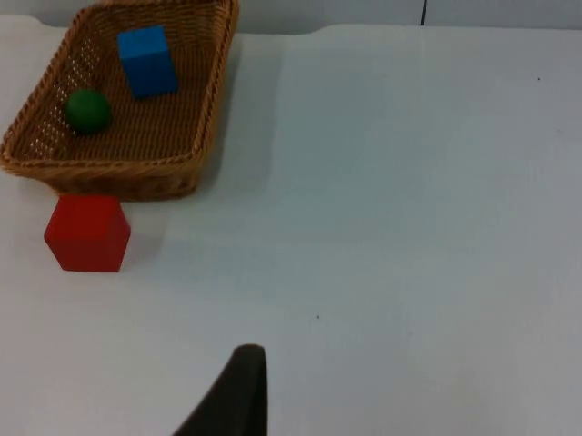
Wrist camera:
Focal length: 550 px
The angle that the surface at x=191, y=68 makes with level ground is 1°.
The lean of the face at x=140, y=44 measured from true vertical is 89°.
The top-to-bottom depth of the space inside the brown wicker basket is 0.053 m.
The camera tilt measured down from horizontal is 48°.
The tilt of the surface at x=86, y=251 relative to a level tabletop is 87°.
